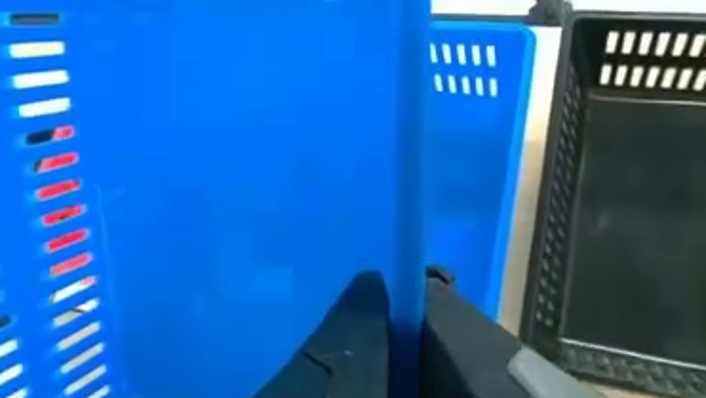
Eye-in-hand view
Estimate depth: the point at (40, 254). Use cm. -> 17.6 centimetres, roughly.
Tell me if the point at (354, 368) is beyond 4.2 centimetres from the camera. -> yes
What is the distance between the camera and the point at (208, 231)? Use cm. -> 18.0 centimetres, roughly.
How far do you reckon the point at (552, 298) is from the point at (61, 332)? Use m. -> I get 0.245 metres.
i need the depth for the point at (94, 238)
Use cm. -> It's 18.8 centimetres away.
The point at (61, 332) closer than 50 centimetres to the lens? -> yes
